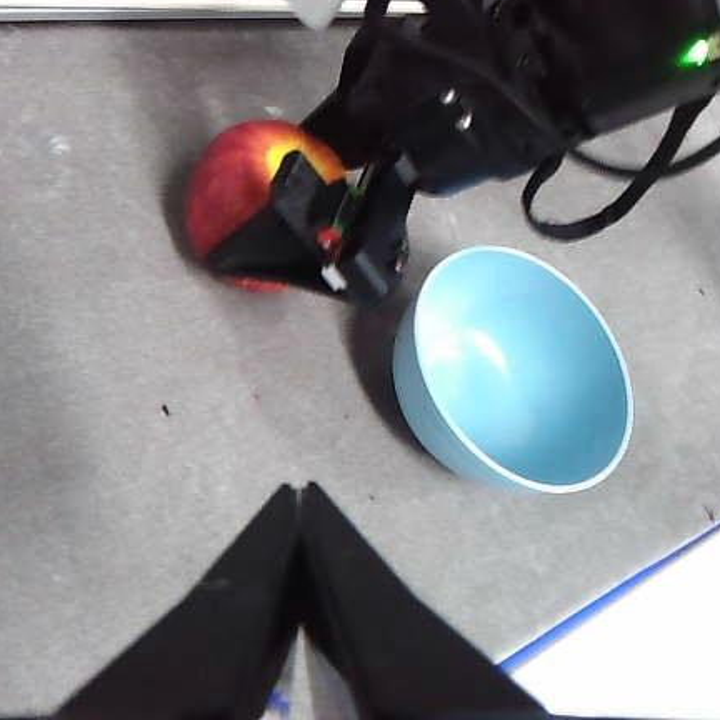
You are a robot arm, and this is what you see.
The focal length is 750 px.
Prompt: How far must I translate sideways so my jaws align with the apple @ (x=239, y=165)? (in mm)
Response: Left by 27 mm.

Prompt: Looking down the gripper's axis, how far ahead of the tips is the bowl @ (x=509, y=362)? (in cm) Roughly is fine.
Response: 27 cm.

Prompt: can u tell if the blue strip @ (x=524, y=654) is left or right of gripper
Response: Right.

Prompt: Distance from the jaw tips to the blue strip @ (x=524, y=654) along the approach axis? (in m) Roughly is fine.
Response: 0.17 m.

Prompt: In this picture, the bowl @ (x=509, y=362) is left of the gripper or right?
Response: Right.

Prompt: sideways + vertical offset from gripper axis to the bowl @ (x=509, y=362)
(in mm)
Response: Right by 112 mm; down by 94 mm.

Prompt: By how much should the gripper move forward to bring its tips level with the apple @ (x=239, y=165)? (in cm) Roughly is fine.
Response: 22 cm.

